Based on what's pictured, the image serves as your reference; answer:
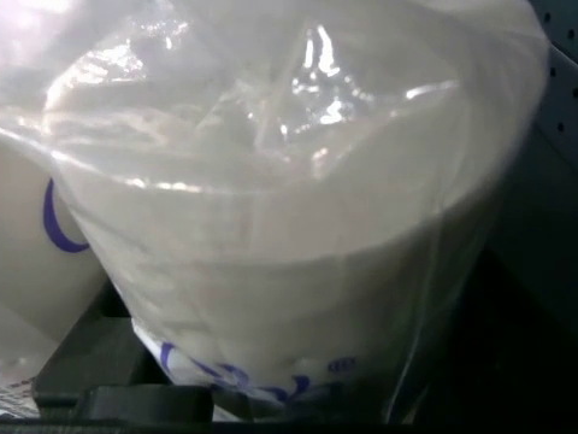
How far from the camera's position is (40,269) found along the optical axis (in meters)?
0.088

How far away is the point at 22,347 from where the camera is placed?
3.87 inches

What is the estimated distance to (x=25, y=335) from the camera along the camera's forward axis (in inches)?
3.77

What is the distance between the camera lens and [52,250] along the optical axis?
0.089 meters

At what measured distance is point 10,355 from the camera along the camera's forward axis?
98 mm

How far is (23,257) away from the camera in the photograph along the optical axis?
8.5cm

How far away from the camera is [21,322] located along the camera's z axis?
3.64 inches

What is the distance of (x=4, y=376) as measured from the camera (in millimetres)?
103

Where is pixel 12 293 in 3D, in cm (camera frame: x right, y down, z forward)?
(-6.3, 1.8, 8.7)

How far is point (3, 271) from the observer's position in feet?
0.271
